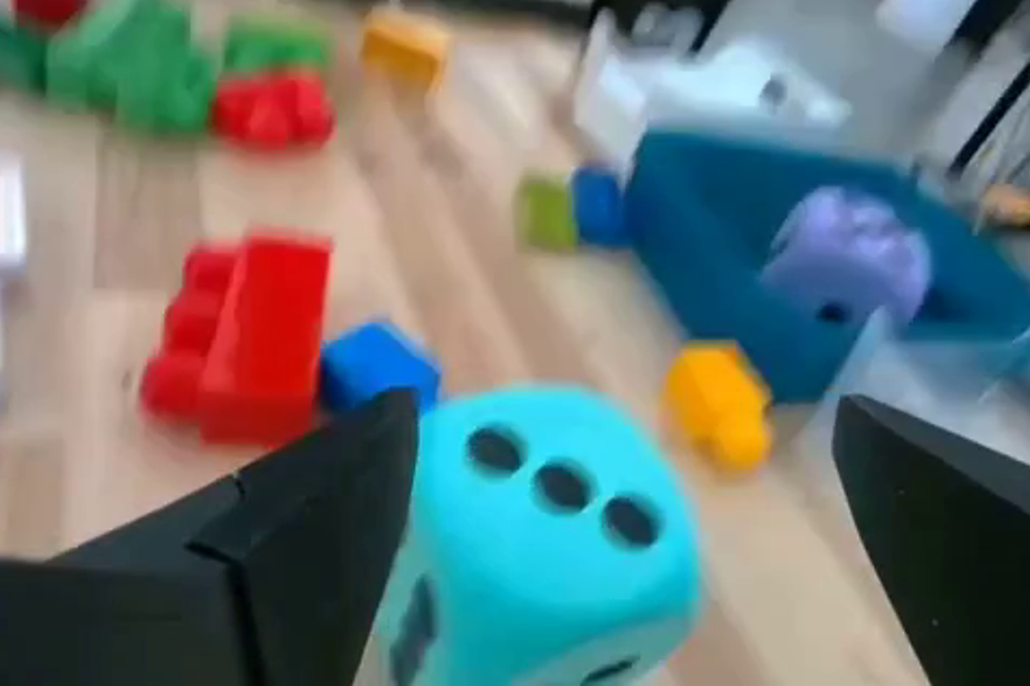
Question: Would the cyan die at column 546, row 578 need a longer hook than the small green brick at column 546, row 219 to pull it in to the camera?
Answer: no

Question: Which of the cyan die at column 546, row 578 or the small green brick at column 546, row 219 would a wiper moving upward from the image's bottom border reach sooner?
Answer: the cyan die

